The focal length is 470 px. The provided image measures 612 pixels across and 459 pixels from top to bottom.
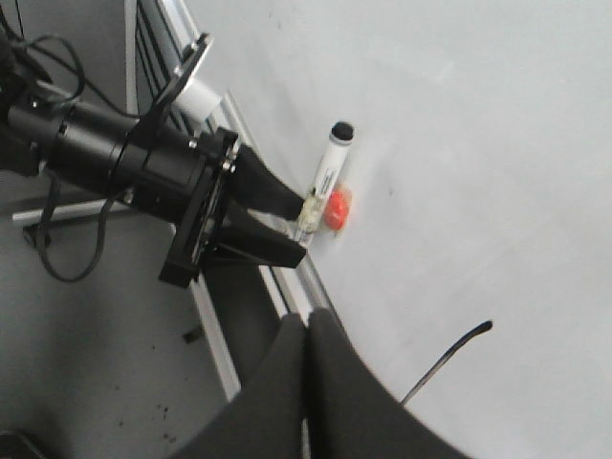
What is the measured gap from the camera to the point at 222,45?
1.613 ft

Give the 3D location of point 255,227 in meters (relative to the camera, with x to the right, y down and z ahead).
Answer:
(-0.037, 0.005, 0.316)

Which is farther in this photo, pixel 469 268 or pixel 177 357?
pixel 177 357

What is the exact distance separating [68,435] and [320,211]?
949 millimetres

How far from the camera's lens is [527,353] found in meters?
0.220

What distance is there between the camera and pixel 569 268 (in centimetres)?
19.3

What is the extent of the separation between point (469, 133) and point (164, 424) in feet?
3.452

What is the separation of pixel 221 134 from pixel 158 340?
0.974m

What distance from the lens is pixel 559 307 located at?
0.657 feet

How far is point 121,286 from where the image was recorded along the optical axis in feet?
4.073

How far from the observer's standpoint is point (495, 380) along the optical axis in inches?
9.46

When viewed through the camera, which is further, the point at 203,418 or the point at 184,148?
the point at 203,418

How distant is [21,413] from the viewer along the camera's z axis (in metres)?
0.989

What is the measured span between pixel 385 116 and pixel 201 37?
11.6 centimetres

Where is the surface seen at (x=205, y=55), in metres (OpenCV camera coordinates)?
(-0.058, -0.091, 0.263)

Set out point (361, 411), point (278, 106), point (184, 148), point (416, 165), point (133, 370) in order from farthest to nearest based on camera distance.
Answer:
point (133, 370) > point (278, 106) > point (184, 148) > point (416, 165) > point (361, 411)

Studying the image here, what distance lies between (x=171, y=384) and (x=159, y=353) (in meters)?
0.086

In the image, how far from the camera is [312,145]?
36.2 centimetres

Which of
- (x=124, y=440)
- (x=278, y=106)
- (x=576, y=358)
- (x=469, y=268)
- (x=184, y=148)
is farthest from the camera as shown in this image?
(x=124, y=440)

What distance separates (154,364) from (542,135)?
1.126 metres

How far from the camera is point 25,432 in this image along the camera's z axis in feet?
3.030

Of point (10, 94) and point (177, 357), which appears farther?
point (177, 357)

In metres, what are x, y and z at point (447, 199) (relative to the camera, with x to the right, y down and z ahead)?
(0.072, -0.011, 0.246)
